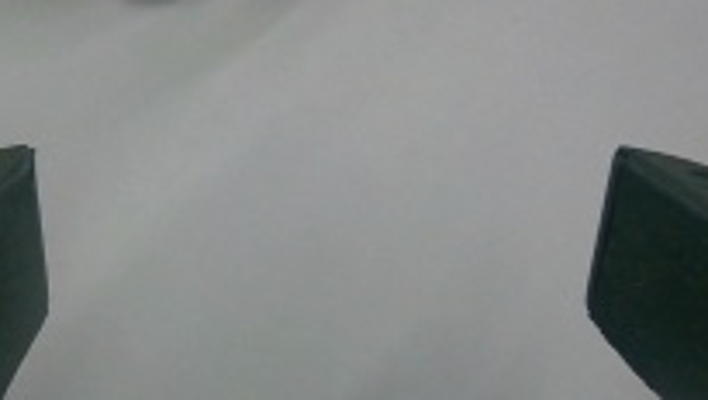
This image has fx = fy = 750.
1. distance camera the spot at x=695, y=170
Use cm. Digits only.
10
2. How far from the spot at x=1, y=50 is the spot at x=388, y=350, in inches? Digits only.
6
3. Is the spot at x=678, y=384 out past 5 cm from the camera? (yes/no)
yes
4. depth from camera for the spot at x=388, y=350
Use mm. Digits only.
157
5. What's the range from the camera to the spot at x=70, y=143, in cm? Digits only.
19
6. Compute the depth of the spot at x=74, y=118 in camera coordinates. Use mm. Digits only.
200
